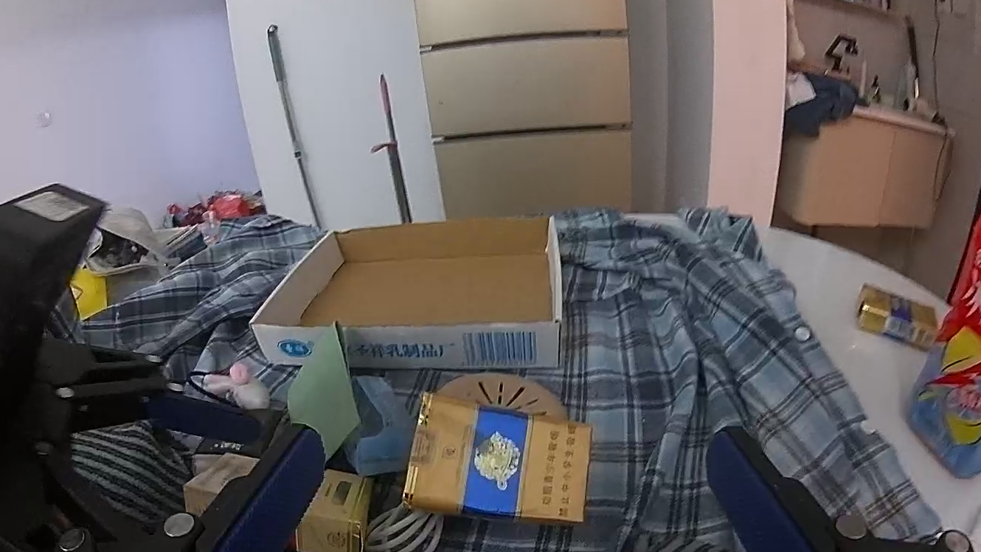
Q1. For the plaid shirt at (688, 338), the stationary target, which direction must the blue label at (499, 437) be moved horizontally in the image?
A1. Right.

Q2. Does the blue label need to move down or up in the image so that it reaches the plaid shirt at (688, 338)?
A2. Up.

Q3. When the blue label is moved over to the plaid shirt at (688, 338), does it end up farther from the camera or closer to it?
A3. Farther.

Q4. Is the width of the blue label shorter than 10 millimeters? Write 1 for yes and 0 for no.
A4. 0

